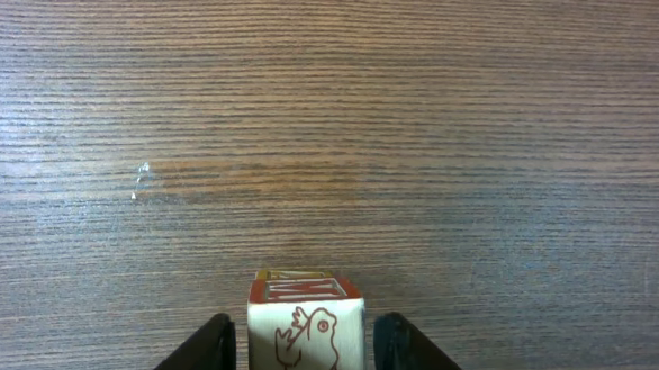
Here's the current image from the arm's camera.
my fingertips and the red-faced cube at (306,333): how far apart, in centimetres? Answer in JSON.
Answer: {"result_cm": 0.6}
